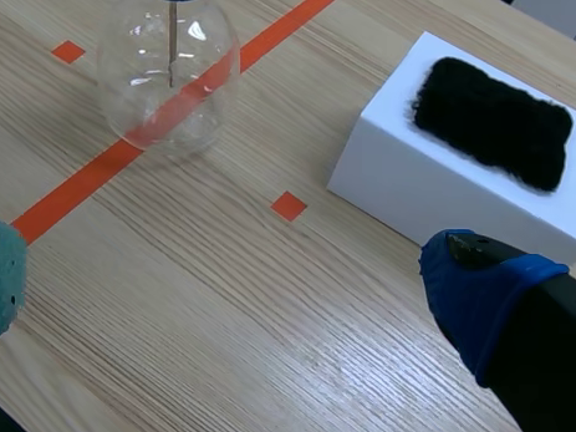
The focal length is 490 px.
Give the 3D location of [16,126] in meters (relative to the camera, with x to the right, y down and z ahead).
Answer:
(-0.190, -0.063, 0.334)

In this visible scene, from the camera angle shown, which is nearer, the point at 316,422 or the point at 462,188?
the point at 316,422

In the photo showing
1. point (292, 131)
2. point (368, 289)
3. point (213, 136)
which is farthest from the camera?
point (292, 131)

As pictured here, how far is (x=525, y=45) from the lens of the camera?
0.513 meters

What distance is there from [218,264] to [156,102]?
0.351ft

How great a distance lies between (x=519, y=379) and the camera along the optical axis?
8.6 cm

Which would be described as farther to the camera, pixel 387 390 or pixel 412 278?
pixel 412 278

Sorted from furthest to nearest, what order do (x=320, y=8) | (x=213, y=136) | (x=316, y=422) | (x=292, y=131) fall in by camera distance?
(x=320, y=8), (x=292, y=131), (x=213, y=136), (x=316, y=422)

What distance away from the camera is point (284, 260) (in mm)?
321

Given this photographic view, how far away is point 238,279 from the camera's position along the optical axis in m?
0.307

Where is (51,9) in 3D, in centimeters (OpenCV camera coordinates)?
(-19.8, -17.3, 40.2)

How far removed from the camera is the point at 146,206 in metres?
0.321

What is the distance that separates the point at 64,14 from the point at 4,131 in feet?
0.433

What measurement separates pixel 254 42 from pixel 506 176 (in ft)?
0.810

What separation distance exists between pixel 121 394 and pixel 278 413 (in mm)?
87

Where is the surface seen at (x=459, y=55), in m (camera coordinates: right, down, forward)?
(0.118, -0.111, 0.343)

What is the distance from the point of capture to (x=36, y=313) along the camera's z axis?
26.9cm

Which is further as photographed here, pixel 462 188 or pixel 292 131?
pixel 292 131

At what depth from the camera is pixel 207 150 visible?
356mm

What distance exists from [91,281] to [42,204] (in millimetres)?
65

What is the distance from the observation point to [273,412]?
268 millimetres

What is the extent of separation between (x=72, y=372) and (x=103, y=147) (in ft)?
0.517

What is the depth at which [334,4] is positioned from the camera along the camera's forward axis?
1.587 ft
